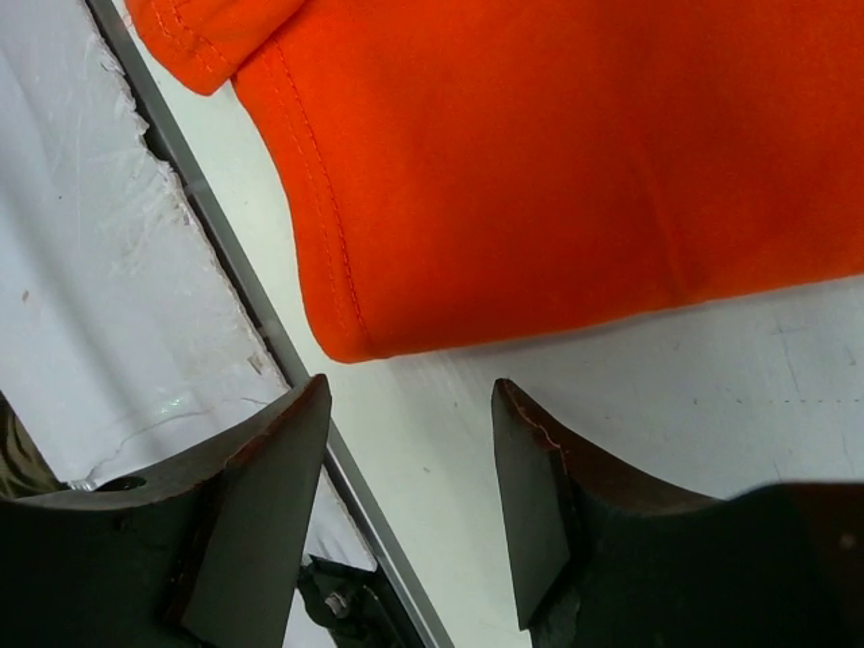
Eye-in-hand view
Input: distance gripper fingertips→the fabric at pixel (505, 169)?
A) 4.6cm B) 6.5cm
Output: B
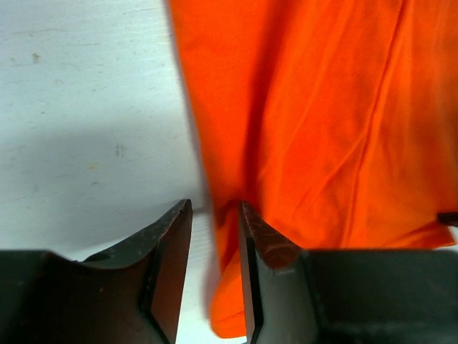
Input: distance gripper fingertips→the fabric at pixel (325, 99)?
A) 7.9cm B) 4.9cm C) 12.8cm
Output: A
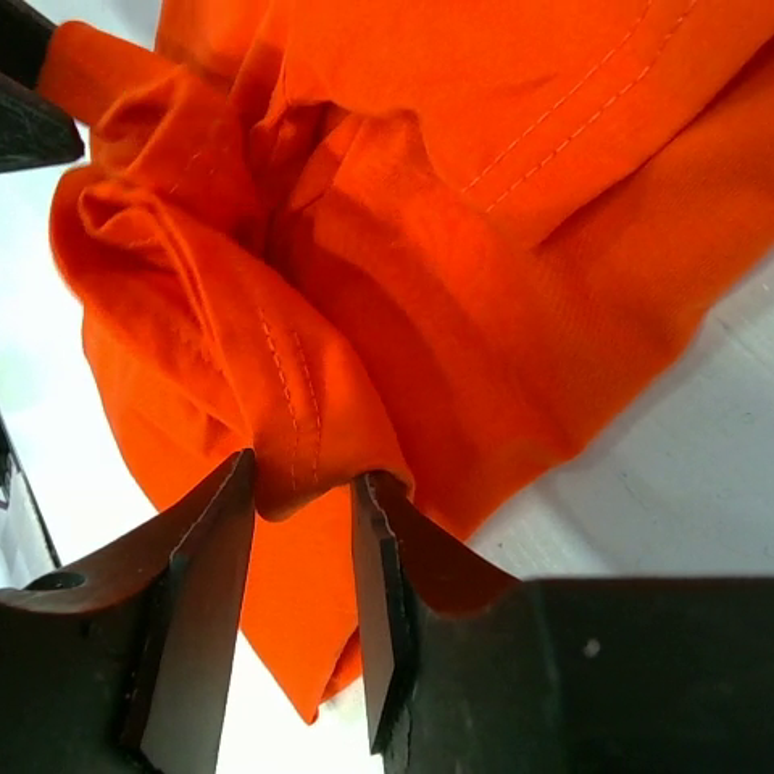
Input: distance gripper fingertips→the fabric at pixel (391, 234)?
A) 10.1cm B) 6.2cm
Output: B
